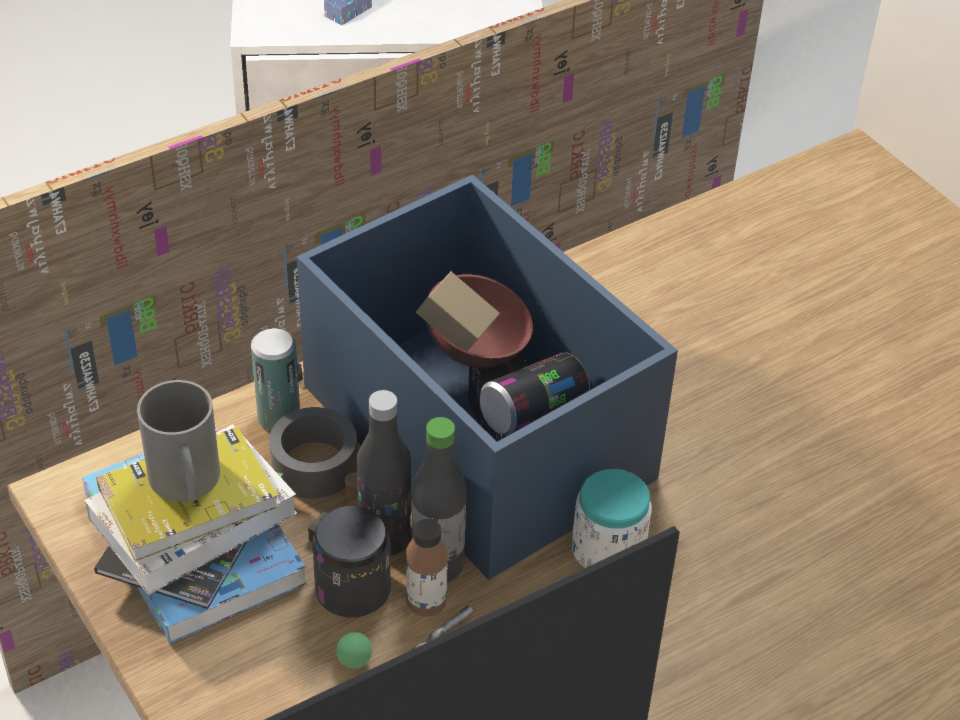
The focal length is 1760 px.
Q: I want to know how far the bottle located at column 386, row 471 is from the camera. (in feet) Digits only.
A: 6.3
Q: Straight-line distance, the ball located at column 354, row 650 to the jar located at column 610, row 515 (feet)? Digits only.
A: 1.0
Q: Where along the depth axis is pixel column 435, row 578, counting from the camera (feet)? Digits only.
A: 6.3
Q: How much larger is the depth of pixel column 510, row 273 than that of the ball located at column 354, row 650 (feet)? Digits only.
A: 1.0
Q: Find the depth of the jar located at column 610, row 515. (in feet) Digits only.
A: 6.4
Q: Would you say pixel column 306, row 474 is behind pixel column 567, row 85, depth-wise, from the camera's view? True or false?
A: False
